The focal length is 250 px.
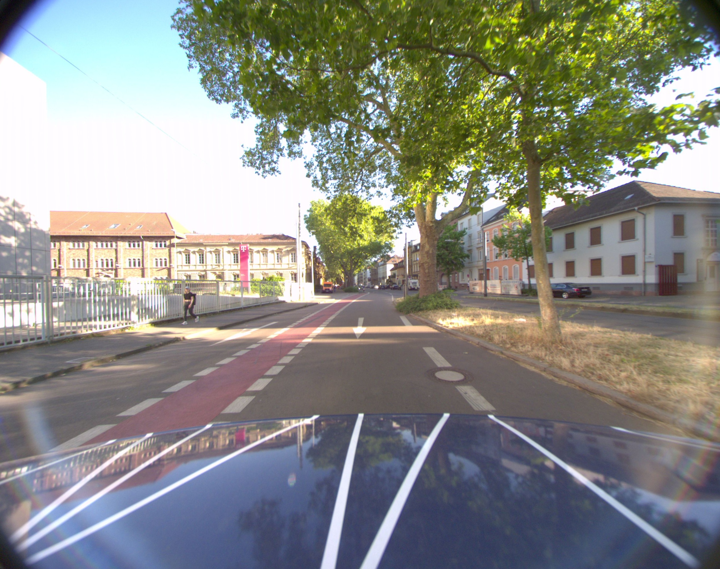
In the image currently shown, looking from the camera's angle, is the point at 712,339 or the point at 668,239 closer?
the point at 712,339

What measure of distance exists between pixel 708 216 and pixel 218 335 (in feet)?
126

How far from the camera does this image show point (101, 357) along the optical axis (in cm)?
652

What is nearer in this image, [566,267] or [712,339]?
[712,339]

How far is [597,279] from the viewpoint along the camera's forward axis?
85.8 ft

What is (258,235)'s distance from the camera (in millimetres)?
53375

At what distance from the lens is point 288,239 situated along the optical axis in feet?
168

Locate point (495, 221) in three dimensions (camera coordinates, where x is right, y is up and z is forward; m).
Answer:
(21.94, 10.83, 41.27)

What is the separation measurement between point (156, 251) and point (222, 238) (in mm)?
11334

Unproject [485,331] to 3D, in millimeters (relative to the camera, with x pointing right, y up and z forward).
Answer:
(3564, -1271, 7275)

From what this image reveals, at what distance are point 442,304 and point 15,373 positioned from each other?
13.5 m

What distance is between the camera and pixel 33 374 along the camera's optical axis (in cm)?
527

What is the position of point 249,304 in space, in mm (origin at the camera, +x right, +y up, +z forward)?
(-8306, -1242, 18822)

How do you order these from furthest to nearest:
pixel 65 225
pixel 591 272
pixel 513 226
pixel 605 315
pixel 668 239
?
pixel 65 225
pixel 513 226
pixel 591 272
pixel 668 239
pixel 605 315

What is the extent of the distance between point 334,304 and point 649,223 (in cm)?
2825

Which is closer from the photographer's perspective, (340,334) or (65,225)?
(340,334)

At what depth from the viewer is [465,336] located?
718 centimetres

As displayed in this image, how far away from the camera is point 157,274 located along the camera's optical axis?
4757 cm

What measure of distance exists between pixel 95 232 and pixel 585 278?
7555 cm

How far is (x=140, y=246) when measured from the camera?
1857 inches

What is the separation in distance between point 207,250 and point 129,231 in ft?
46.8

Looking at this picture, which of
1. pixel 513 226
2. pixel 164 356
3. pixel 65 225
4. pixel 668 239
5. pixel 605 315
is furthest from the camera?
pixel 65 225

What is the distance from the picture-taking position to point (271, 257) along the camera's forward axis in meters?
49.6
